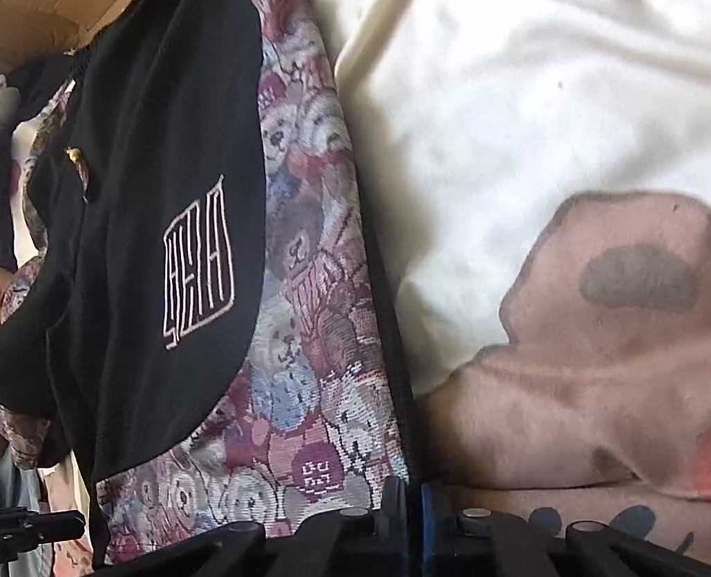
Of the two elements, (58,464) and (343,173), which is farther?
(58,464)

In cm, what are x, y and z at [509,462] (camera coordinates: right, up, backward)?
(4.8, -5.4, -14.7)

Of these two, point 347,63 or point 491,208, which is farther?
point 347,63

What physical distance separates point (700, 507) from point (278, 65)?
23.9cm

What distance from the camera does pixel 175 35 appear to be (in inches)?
10.96

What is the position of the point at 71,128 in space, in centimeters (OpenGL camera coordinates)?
(-30.6, 18.3, -47.3)

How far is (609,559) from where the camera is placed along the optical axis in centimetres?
6.6

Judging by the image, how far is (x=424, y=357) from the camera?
0.177 metres

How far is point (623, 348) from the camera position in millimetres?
132

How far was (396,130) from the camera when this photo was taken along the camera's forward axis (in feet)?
0.684

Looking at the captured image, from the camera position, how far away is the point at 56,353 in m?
0.384

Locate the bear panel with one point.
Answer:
(311, 342)

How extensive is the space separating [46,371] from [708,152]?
19.88 inches

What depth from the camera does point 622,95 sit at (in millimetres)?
141

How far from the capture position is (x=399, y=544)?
87 mm

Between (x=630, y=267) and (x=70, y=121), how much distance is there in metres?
0.552

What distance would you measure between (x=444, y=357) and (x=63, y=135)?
51.0 centimetres

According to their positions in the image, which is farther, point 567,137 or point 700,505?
point 567,137
